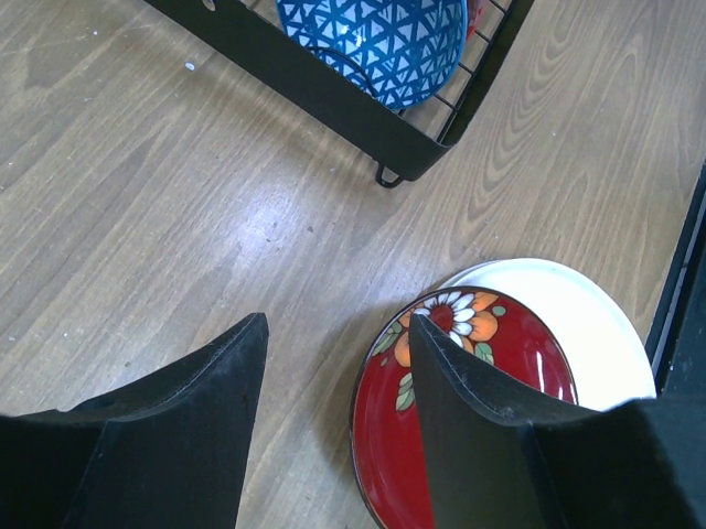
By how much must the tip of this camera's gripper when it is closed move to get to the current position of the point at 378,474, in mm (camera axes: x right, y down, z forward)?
(19, 91, 82)

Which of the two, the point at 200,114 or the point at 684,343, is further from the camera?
the point at 684,343

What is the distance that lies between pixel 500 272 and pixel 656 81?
29.4 cm

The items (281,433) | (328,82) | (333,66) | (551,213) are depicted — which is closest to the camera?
(328,82)

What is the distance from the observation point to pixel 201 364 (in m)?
0.098

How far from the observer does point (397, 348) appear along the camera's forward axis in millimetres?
248

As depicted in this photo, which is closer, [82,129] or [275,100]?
[82,129]

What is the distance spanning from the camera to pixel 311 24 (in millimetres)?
282

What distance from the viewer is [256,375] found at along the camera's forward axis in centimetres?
13.2

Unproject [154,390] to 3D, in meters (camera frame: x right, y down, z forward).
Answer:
(-0.039, 0.023, 0.083)

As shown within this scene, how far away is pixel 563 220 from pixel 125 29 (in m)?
0.346

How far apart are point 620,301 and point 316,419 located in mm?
269

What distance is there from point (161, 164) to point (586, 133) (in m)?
0.346

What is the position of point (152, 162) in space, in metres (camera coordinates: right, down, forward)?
(-0.125, -0.066, 0.264)

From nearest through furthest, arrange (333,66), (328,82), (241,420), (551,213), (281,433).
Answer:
(241,420), (328,82), (281,433), (333,66), (551,213)

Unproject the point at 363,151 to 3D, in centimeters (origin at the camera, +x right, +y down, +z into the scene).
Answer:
(0.5, -7.6, 27.9)

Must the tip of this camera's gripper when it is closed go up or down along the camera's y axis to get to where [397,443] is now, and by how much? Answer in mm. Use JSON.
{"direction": "down", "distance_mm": 80}

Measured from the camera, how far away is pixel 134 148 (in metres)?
0.262

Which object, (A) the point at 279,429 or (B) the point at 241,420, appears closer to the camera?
(B) the point at 241,420

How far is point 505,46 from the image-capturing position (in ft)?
0.925

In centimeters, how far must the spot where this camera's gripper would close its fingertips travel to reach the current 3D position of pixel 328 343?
13.1

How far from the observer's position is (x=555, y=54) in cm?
38.3

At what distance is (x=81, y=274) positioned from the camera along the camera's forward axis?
0.792 feet

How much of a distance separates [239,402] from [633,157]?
420 millimetres

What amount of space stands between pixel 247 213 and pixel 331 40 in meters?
0.133

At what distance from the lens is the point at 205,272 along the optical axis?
262mm

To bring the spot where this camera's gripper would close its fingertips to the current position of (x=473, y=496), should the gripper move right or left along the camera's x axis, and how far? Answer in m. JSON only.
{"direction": "right", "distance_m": 0.025}
